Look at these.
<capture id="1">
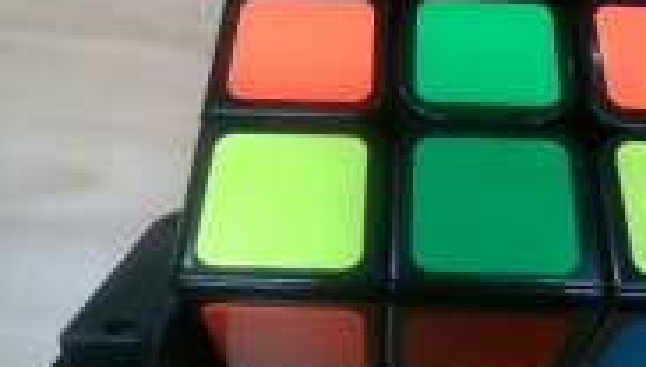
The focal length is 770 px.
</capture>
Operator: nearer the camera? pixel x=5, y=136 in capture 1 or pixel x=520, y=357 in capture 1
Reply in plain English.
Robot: It looks like pixel x=520, y=357 in capture 1 is nearer.
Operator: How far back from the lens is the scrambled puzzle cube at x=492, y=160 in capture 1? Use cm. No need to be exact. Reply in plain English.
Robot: 7cm from the camera.
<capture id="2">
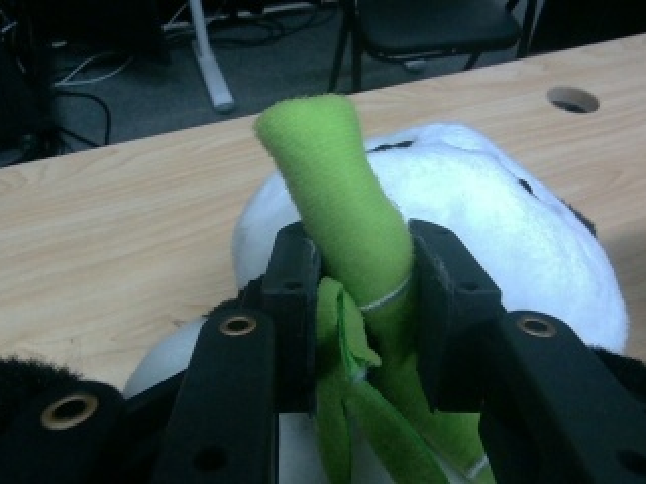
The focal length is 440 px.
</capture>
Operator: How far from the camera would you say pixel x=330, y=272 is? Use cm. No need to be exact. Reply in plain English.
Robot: Approximately 9cm.
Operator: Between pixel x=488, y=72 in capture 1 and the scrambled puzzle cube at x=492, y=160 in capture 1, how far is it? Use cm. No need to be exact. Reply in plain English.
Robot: It comes to 1cm.
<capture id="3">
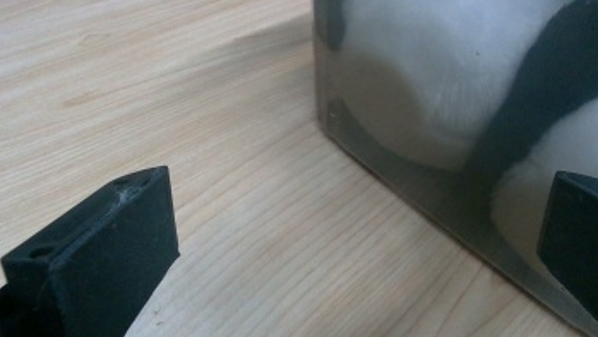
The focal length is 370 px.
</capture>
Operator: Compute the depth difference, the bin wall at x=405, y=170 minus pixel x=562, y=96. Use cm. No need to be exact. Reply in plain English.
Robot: I'd say 7cm.
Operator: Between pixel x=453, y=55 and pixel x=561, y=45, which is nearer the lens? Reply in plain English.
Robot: Pixel x=561, y=45 is the nearer one.
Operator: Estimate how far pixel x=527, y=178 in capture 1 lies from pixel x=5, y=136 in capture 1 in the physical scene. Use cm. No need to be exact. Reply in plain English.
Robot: 18cm
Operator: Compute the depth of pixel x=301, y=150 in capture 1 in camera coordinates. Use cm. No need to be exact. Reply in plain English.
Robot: 7cm.
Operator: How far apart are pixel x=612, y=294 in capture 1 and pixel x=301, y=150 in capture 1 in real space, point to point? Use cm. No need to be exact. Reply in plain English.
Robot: It comes to 3cm.
